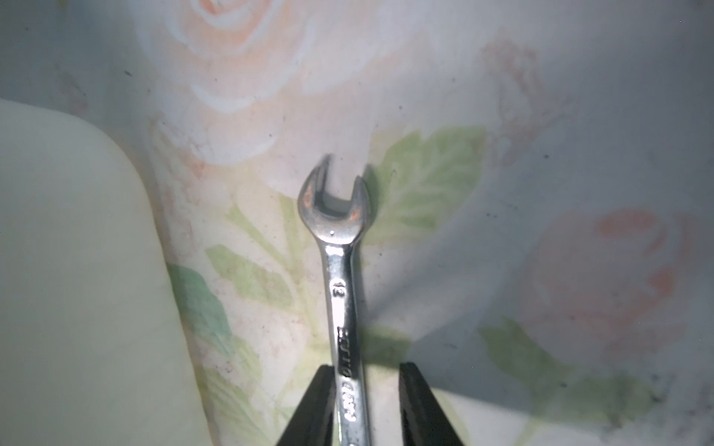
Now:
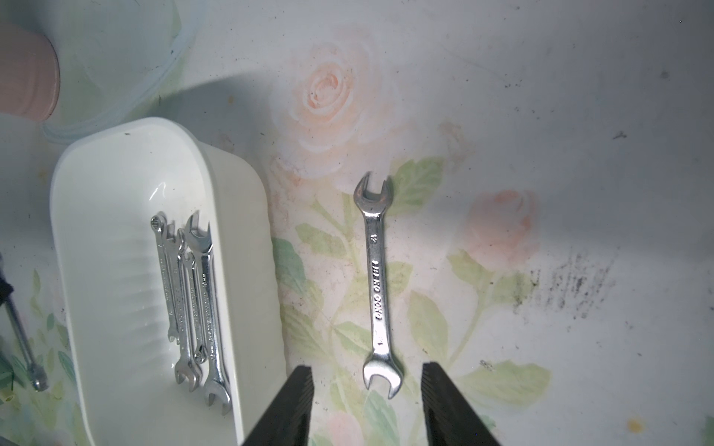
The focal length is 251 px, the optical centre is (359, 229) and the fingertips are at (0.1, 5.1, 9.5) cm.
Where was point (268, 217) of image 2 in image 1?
[157, 233]
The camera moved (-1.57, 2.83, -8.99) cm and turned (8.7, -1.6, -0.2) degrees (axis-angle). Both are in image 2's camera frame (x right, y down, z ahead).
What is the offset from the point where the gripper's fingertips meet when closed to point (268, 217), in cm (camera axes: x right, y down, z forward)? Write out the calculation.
Same point in image 1: (157, 233)
Lens distortion: small
With the camera's turn undone = (157, 233) rotated by (-8.7, 1.6, 0.2) degrees = (166, 270)
Disparity in x = 166 − 268 = -102 px
Pixels from centre = 166 − 359 = -193 px
Depth = (focal length × move right − pixels from centre × move ahead) / disparity = (251 × (-1.57) − (-193) × (-8.99)) / (-102) = (-394.07 − 1735.07) / (-102) = -2129.14 / (-102) = 20.9 cm
Right of the camera = (x − centre x) × depth / focal length = (268 − 359) × 20.9 / 251 = -7.6 cm
Down from the camera = (y − centre y) × depth / focal length = (217 − 229) × 20.9 / 251 = -1.0 cm
Offset = (right, down, depth) − fingertips = (-7.6, -1.0, 20.9) − (0.1, 5.1, 9.5) = (-7.7, -6.1, 11.4) cm
Is that point where the fingertips would close? no
